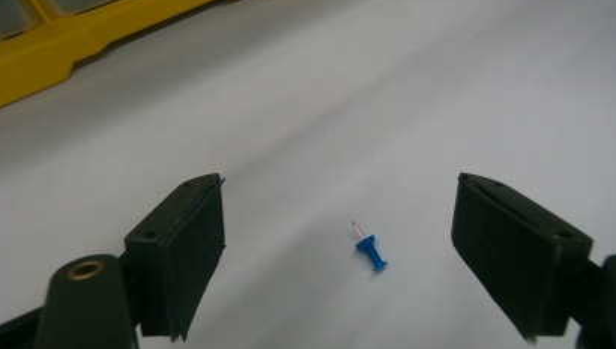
Question: Checking: how far is the small blue pushpin at (371, 251) from the spot at (358, 194)?
Answer: Around 2.9 cm.

Question: The spot at (409, 71) farther than the spot at (358, 194) by?
Answer: Around 4.7 cm.

Question: Quick one: the small blue pushpin at (371, 251) nearer the lens than the spot at (108, 21)? True or false?
Answer: True.

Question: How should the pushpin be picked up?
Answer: By its plastic head, avoiding the sharp point.

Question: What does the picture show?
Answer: A blue pushpin lies on a white surface between two dark gripper fingers, with part of a yellow plastic object in the top left corner.

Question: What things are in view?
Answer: Blue pushpin, yellow plastic object, dark gripper fingers, white surface.

